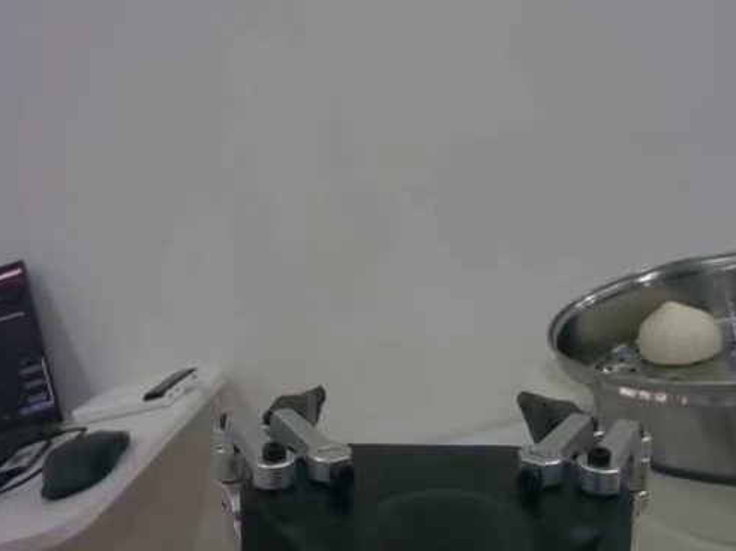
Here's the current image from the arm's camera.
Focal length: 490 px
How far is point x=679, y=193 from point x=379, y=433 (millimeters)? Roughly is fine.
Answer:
556 mm
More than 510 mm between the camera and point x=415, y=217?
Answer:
yep
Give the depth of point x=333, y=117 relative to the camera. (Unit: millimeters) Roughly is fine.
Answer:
690 mm
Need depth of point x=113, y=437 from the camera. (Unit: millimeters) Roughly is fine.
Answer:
557 mm
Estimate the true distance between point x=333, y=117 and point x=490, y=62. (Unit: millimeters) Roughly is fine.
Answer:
225 mm
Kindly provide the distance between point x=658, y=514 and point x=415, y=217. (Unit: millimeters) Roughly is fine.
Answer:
458 mm
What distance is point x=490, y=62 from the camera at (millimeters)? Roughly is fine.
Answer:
644 mm
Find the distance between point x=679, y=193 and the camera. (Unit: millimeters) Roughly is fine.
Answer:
637 mm
